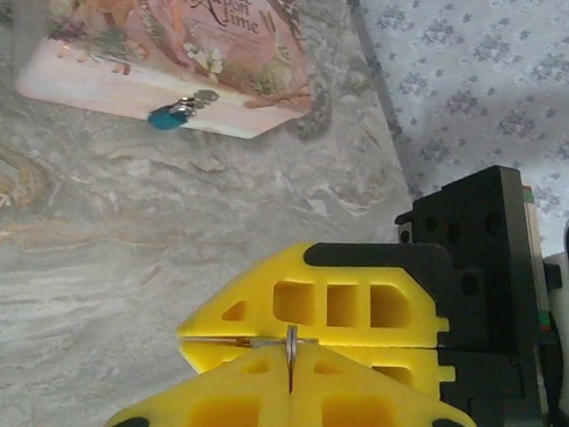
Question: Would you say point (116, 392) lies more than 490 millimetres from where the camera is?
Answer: no

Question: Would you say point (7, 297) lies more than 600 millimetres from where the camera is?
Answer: no

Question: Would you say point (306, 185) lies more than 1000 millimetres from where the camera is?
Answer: no

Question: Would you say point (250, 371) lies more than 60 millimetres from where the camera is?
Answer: yes

